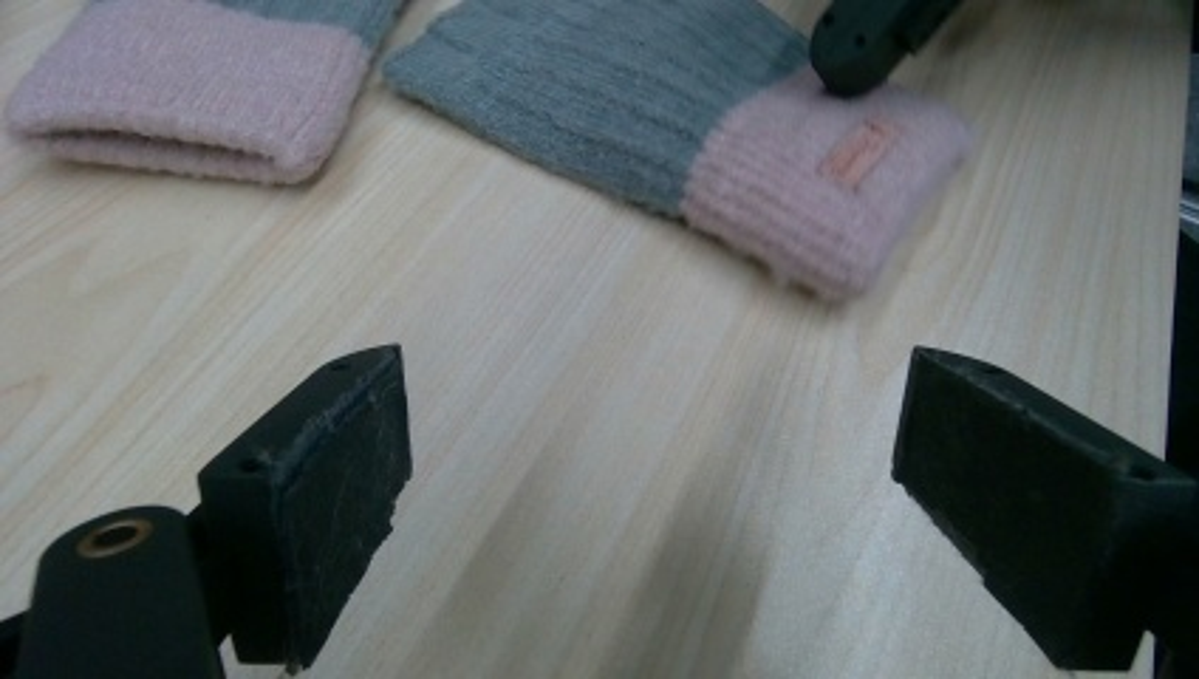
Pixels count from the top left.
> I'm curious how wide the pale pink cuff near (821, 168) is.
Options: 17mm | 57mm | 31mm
57mm
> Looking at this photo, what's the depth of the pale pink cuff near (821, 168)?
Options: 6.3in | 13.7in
6.3in
